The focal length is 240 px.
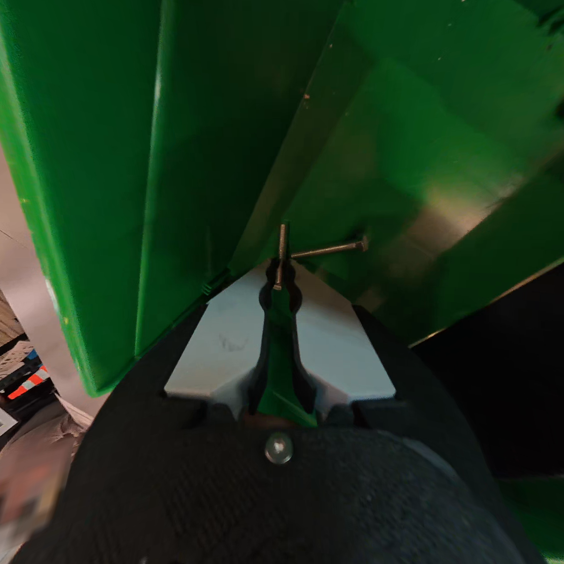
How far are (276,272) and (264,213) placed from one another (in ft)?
0.121

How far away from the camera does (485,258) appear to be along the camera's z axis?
11.2 cm

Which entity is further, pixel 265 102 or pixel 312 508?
pixel 265 102

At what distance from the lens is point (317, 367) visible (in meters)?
0.071

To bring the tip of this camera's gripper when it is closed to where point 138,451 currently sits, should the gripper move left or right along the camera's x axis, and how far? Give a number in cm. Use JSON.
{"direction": "left", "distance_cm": 3.1}

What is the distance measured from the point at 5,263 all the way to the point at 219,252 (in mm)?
401

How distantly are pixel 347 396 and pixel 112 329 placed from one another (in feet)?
0.310

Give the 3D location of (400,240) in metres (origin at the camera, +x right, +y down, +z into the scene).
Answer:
(0.061, -0.021, 0.122)

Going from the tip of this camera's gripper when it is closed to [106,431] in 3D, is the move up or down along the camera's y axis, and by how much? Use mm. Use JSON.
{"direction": "down", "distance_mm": 50}

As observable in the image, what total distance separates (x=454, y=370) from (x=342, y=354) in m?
0.082

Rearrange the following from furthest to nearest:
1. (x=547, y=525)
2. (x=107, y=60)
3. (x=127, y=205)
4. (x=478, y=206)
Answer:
1. (x=547, y=525)
2. (x=478, y=206)
3. (x=127, y=205)
4. (x=107, y=60)

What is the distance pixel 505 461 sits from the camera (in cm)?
8.1

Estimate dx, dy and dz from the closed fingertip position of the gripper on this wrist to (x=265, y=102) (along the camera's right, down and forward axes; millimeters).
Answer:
(-5, -50, -68)

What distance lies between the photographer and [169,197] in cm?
7.5

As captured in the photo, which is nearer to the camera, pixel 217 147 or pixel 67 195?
pixel 67 195

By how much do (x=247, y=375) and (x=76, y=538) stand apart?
0.133 feet

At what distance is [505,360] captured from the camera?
0.319 feet

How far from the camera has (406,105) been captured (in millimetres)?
94

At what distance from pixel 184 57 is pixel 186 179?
3.1 cm

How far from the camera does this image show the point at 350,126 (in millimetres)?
104

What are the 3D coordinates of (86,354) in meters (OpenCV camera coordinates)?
(-0.077, 0.028, 0.094)

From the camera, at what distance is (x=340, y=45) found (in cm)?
9.2

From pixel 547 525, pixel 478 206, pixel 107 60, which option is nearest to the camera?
pixel 107 60

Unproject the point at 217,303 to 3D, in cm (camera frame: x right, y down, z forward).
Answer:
(-2.6, 0.9, 9.6)

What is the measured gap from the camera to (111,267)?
7.5cm

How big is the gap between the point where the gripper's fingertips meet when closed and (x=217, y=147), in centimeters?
8.2

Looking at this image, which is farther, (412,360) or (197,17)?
(412,360)
